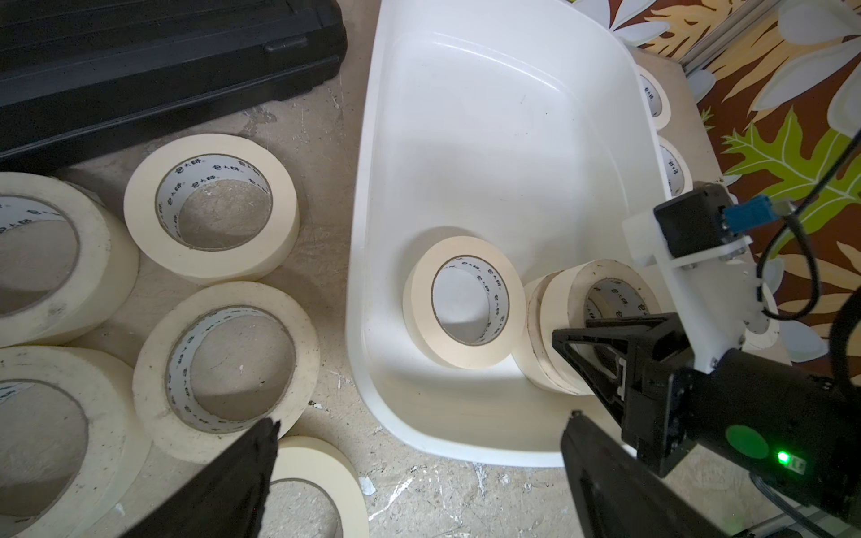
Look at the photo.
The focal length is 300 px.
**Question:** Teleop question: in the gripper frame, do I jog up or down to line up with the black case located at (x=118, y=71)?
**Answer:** up

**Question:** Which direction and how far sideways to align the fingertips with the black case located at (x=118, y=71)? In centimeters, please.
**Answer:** left: 21.5 cm

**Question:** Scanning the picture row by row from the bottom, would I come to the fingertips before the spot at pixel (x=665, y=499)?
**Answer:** no

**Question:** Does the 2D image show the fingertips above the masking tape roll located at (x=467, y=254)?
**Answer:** no

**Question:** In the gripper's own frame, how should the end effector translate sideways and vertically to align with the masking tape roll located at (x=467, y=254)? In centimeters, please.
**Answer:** right: 3.9 cm, then down: 3.7 cm

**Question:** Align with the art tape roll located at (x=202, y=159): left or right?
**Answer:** left

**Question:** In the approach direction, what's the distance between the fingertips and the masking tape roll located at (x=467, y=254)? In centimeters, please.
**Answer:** 20.3 cm

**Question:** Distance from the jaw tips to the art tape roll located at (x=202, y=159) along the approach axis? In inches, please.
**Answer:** 7.7 in

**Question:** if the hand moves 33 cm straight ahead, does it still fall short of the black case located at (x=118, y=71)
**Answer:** no

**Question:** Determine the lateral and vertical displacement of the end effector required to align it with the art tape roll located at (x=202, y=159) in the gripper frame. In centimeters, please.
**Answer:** left: 18.5 cm, then up: 4.8 cm

